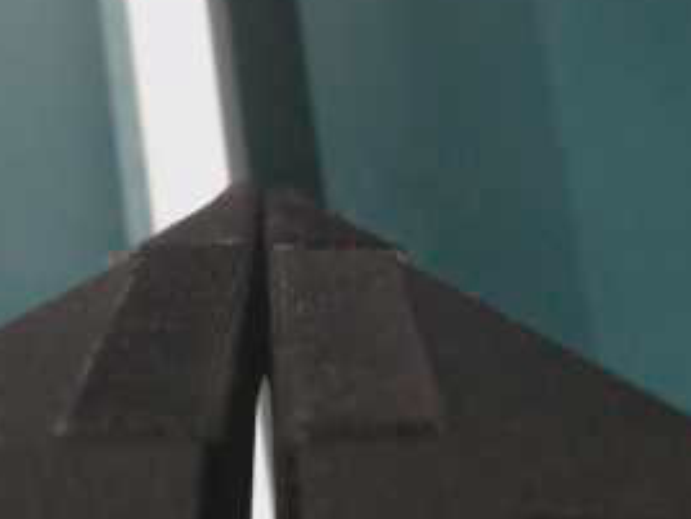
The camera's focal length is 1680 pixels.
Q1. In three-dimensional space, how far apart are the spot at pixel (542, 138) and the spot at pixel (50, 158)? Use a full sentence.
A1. The real-world distance between the spot at pixel (542, 138) and the spot at pixel (50, 158) is approximately 10.6 cm.

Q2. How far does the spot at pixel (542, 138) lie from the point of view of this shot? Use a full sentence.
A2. The spot at pixel (542, 138) sits 35.4 cm from the camera.

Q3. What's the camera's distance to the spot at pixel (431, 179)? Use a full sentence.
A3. In camera coordinates, the spot at pixel (431, 179) has a depth of 35.5 cm.

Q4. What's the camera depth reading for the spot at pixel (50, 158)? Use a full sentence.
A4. From the lens, the spot at pixel (50, 158) is about 36.2 cm away.

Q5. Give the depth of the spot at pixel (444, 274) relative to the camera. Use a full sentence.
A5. The spot at pixel (444, 274) has a depth from the camera of 35.2 cm.

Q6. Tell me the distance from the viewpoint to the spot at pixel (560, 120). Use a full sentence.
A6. Measured from the camera, the spot at pixel (560, 120) is 35.4 cm away.

